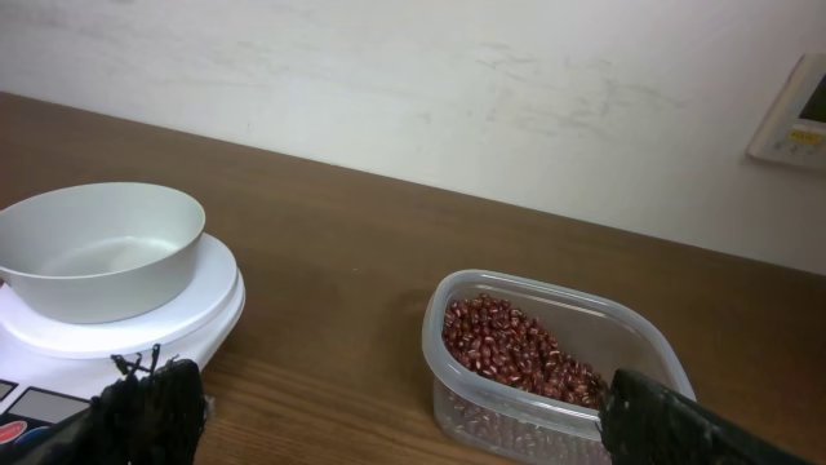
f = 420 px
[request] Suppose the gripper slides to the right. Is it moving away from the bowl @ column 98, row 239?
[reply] yes
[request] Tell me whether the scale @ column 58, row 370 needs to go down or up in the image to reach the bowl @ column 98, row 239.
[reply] up
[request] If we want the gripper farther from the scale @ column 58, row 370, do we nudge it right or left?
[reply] right
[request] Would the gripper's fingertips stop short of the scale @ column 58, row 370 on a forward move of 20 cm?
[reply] no
